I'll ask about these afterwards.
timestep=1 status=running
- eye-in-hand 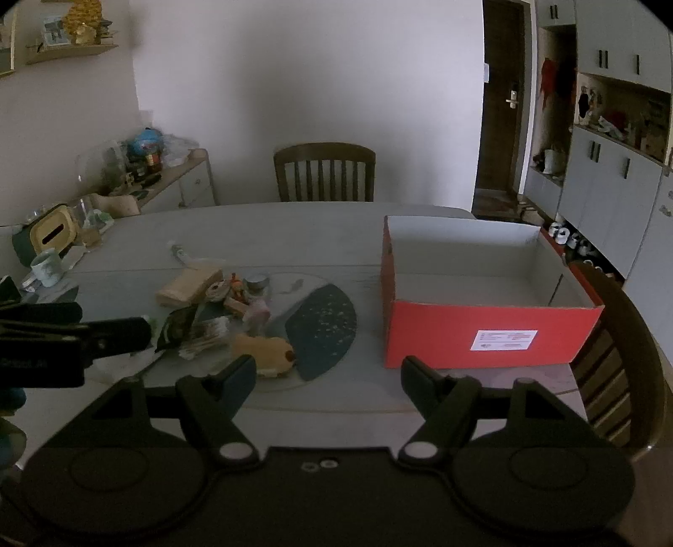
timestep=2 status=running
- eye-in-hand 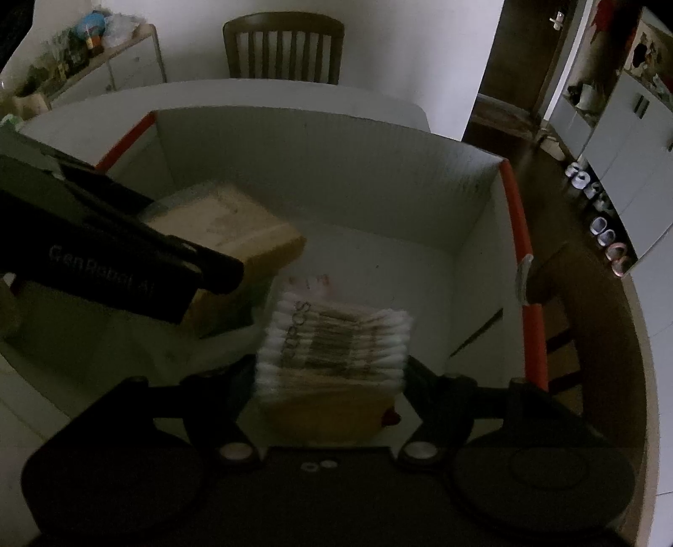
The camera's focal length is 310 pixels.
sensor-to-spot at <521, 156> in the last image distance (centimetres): 172.5
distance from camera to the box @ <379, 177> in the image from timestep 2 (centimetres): 22.2
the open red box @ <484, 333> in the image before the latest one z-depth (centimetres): 31.4
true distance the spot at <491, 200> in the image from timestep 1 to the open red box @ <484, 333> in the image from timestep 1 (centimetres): 286.5
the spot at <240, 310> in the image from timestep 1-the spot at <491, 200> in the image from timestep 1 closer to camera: spot at <240, 310> in the image from timestep 1
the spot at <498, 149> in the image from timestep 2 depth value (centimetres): 173.2
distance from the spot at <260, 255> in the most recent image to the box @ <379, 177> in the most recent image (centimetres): 10.9
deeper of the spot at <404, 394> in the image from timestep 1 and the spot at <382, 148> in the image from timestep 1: spot at <382, 148> in the image from timestep 1
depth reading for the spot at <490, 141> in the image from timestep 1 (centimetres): 256.4
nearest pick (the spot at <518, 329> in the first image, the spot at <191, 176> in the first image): spot at <518, 329> in the first image
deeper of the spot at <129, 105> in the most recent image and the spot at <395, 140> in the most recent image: spot at <129, 105> in the most recent image
